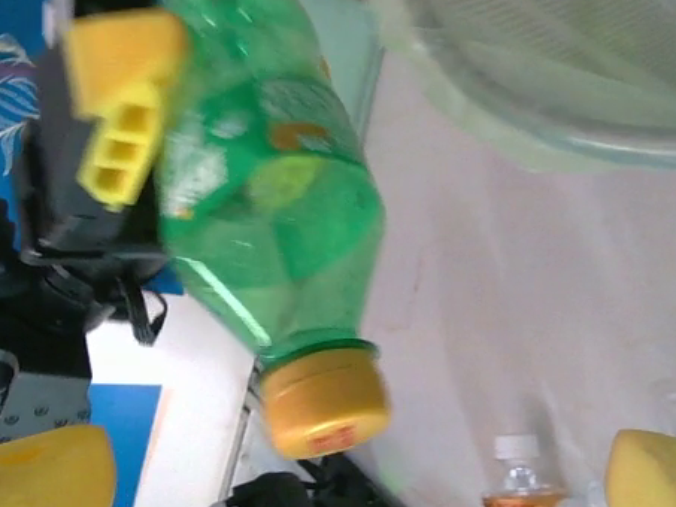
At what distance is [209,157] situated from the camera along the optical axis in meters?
0.152

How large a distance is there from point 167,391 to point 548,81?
720mm

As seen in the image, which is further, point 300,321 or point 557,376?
point 557,376

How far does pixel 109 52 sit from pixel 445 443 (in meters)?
0.445

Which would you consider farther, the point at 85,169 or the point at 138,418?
the point at 138,418

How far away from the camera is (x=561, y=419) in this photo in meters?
0.429

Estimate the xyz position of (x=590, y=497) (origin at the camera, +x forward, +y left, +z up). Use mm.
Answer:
(361, -157, -152)

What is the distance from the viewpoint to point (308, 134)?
151 mm

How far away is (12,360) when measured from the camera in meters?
0.286

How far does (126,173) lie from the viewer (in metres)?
0.196

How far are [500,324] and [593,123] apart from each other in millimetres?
384

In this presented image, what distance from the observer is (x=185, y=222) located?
15.3 centimetres

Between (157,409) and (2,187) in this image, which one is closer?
(2,187)

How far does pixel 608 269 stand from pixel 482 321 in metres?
0.122

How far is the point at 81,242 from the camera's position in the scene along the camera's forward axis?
8.16 inches

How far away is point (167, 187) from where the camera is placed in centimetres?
15.9

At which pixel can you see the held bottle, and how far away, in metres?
(269, 202), 0.145 metres

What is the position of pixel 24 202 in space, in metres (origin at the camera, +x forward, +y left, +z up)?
(0.210, 0.112, 0.018)
